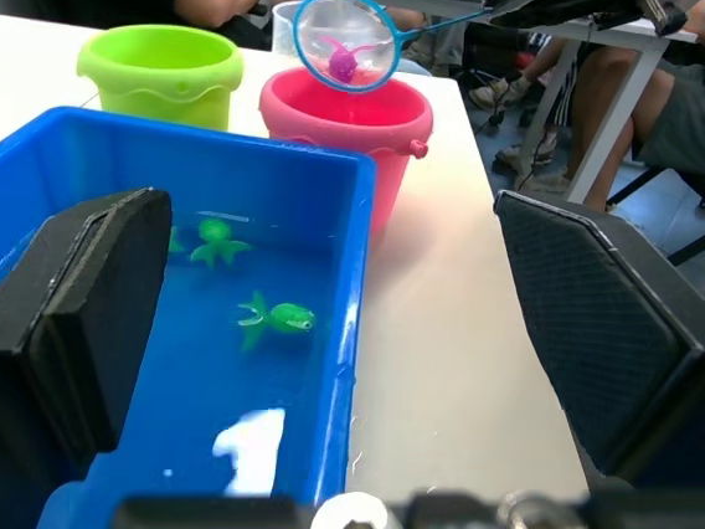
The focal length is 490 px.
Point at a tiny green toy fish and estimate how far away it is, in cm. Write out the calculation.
Location: (289, 318)
Edges: (239, 325), (300, 306)
Apparent size = √((300 - 239)² + (325 - 306)²) = 64 px
True size ≈ 3.3 cm
Distance from the camera = focal length × true size / apparent size = 490 × 3.3 / 64 = 25.3 cm
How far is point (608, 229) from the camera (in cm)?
7.1
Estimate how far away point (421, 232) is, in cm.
36.9
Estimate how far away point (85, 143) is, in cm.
29.0
